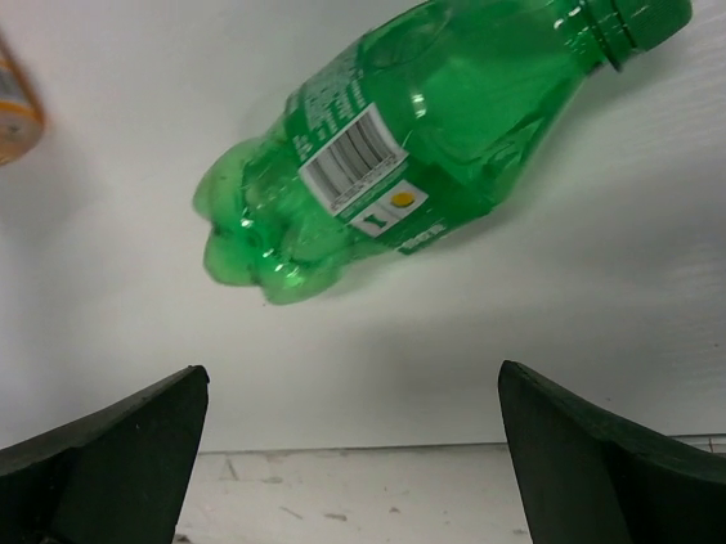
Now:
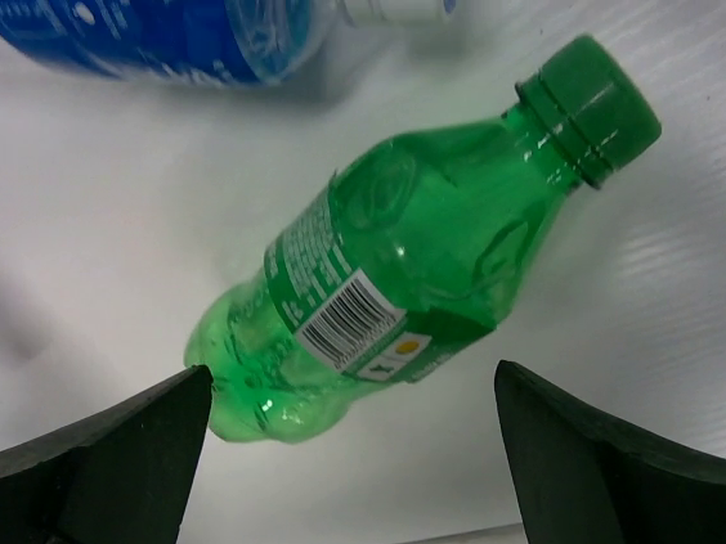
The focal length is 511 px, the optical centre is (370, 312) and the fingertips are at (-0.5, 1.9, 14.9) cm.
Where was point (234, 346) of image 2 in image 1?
[244, 201]
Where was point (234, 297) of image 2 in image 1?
[252, 143]
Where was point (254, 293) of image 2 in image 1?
[269, 135]
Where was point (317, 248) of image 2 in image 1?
[337, 84]
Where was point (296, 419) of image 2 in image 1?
[287, 272]
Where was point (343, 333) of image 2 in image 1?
[344, 169]
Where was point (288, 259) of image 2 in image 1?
[309, 96]
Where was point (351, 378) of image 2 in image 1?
[345, 227]
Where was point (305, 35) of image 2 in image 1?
out of view
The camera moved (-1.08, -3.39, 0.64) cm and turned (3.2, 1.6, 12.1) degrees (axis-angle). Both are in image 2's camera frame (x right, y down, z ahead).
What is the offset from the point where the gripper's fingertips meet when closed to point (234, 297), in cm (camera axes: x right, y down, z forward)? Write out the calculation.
In image 1: (252, 143)
Lens distortion: small
Corrected for the turn = (252, 143) rotated by (-3.2, -1.6, -12.1) degrees = (209, 202)
Shift in y = 202 - 297 = -95 px
Pixels from centre = 202 - 312 = -110 px
Depth = (focal length * move down - pixels from centre * move ahead) / shift = (511 * (-3.39) - (-110) * 0.64) / (-95) = (-1732.29 - (-70.4)) / (-95) = -1661.89 / (-95) = 17.5 cm
Right of the camera = (x - centre x) * depth / focal length = (234 - 370) * 17.5 / 511 = -4.7 cm
Down from the camera = (y - centre y) * depth / focal length = (297 - 312) * 17.5 / 511 = -0.5 cm
Offset = (right, down, depth) - fingertips = (-4.7, -0.5, 17.5) - (-0.5, 1.9, 14.9) = (-4.2, -2.4, 2.6) cm
Between the fingers? no
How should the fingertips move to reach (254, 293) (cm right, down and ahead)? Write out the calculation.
In image 1: (269, 135)
Lens distortion: small
Corrected for the turn = (269, 135) rotated by (-3.2, -1.6, -12.1) degrees = (224, 191)
Shift in y = 191 - 293 = -102 px
Pixels from centre = 191 - 312 = -121 px
Depth = (focal length * move down - pixels from centre * move ahead) / shift = (511 * (-3.39) - (-121) * 0.64) / (-102) = (-1732.29 - (-77.44)) / (-102) = -1654.85 / (-102) = 16.2 cm
Right of the camera = (x - centre x) * depth / focal length = (254 - 370) * 16.2 / 511 = -3.7 cm
Down from the camera = (y - centre y) * depth / focal length = (293 - 312) * 16.2 / 511 = -0.6 cm
Offset = (right, down, depth) - fingertips = (-3.7, -0.6, 16.2) - (-0.5, 1.9, 14.9) = (-3.2, -2.5, 1.3) cm
Between the fingers? no
